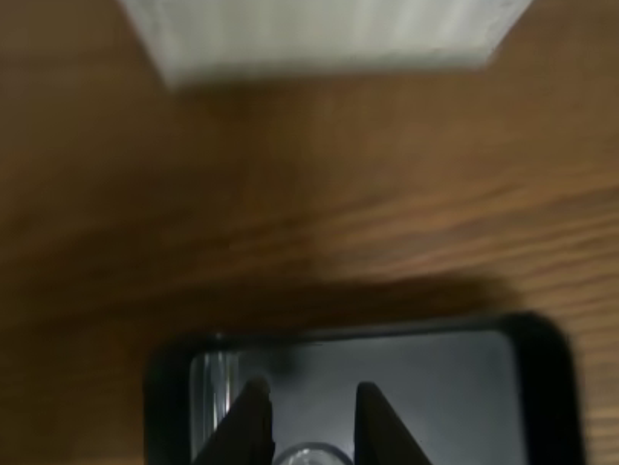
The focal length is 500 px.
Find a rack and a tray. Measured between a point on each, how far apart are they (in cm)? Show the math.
Rack: at (323, 14), depth: about 23.5 cm
Tray: at (549, 412), depth: about 22.7 cm
Difference across the image: about 21.4 cm
Depth difference = 23.5 - 22.7 = 0.8 cm
Straight-line distance = sqrt(difference across the image^2 + depth difference^2) = sqrt(21.4^2 + 0.8^2) = 21.4 cm
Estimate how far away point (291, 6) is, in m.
0.229
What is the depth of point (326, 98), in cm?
27.7
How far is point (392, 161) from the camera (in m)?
0.273
